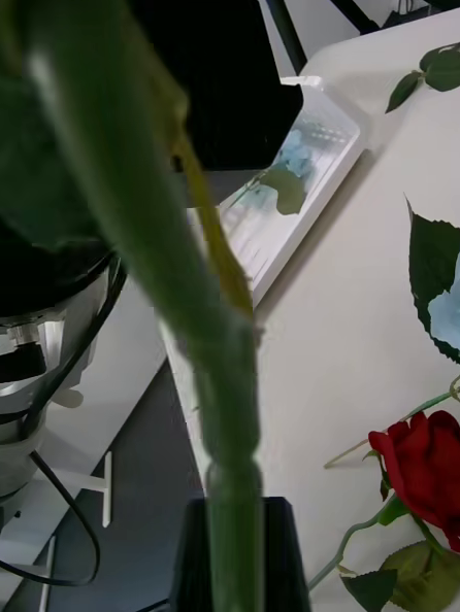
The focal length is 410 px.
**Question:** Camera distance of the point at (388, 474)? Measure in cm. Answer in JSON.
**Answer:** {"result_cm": 29.0}

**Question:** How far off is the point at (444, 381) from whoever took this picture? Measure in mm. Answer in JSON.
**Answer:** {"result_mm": 342}

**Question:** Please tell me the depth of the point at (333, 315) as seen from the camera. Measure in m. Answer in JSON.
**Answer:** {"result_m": 0.492}

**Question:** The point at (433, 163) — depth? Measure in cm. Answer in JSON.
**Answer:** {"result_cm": 45.4}

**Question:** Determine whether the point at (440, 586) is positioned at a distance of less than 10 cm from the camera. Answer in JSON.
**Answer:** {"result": false}

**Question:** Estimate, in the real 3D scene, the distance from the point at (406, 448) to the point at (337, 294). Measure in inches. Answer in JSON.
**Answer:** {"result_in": 9.9}

